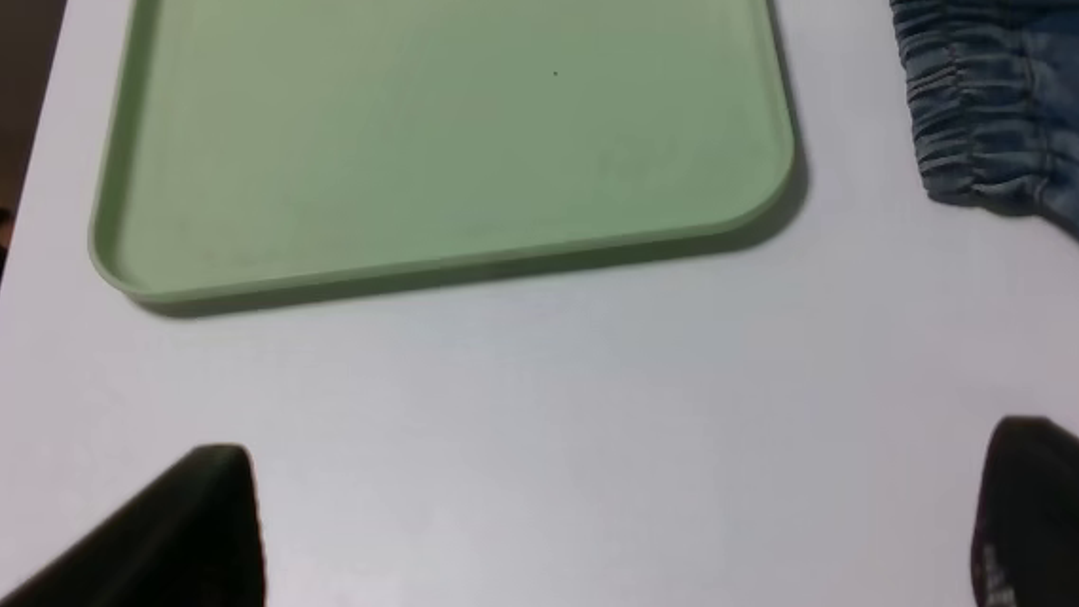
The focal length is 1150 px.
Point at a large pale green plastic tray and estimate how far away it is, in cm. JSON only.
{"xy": [450, 19], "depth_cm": 46.9}
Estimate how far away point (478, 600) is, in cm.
34.7
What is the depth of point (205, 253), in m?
0.425
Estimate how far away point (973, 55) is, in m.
0.423
